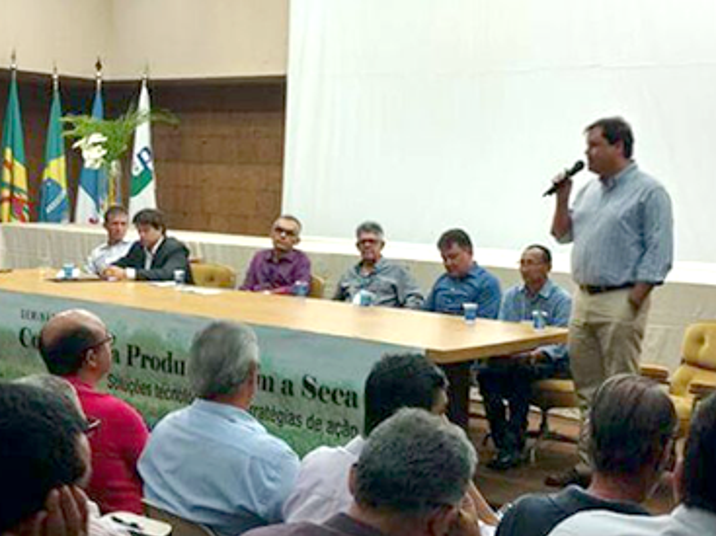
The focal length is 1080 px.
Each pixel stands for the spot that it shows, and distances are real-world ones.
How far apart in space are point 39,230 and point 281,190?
224 cm

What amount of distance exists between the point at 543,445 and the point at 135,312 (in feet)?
7.25

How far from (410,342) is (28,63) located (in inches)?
280

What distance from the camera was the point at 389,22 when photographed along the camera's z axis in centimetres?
849

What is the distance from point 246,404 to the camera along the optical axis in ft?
9.35

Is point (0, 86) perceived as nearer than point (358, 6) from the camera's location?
No

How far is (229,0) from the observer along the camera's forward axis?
9.70 meters

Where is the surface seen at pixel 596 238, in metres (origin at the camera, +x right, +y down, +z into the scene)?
(1.05, -0.13, 4.73)

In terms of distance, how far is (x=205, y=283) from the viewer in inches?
273

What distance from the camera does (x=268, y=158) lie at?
33.2 ft

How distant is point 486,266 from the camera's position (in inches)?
265

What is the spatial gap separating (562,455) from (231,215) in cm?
566

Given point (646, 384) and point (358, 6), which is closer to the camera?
point (646, 384)

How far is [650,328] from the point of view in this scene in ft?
19.7

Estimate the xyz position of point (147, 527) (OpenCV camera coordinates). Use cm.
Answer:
(-37, 46, 191)

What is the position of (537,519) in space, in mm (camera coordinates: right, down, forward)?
(326, 456, 1952)

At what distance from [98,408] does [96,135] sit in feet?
21.9

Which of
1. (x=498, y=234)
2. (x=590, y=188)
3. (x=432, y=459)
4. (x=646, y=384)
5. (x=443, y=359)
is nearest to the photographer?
(x=432, y=459)

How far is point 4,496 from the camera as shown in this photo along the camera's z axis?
4.21 feet

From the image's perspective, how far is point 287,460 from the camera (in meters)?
2.52

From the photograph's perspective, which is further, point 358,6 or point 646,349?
point 358,6

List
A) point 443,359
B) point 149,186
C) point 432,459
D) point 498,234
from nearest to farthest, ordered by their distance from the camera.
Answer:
point 432,459, point 443,359, point 498,234, point 149,186

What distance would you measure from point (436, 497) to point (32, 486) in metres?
0.59
